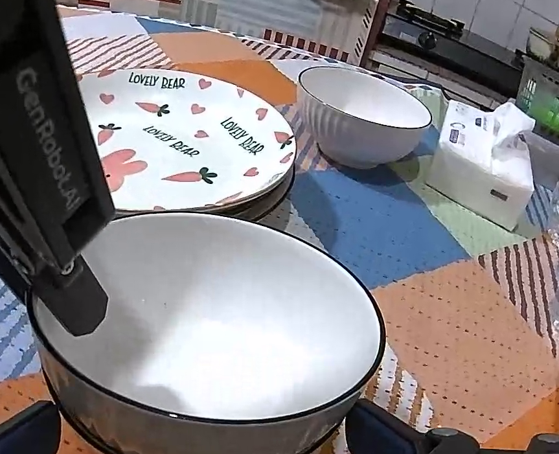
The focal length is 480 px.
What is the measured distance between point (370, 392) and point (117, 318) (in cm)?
13.8

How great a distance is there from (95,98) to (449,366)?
0.318 metres

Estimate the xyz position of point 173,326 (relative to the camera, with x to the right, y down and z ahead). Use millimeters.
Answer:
(-38, 36, 170)

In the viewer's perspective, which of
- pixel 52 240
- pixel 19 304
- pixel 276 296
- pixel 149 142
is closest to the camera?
pixel 52 240

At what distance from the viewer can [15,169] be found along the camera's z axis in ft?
0.231

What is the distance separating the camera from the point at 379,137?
1.199ft

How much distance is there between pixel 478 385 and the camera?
0.255 metres

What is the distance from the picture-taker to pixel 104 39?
57.2cm

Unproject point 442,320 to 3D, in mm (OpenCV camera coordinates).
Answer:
(105, 56, 292)

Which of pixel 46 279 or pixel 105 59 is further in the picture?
pixel 105 59

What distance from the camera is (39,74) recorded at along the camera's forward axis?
2.49 inches

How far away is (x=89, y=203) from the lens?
93mm

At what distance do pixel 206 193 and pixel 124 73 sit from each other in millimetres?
150

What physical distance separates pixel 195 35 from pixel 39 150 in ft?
2.030

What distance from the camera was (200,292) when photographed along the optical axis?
0.177m

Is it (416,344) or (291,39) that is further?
(291,39)

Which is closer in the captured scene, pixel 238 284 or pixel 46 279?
pixel 46 279

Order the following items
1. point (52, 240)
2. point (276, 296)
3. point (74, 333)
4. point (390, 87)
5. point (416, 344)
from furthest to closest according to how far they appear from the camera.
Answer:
point (390, 87)
point (416, 344)
point (276, 296)
point (74, 333)
point (52, 240)

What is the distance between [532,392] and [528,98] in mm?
358

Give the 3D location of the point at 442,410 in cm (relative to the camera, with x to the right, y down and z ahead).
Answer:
(9.0, 9.5, 23.6)

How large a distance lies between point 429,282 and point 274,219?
11.4cm

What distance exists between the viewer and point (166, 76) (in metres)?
0.379

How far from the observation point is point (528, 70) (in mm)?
516
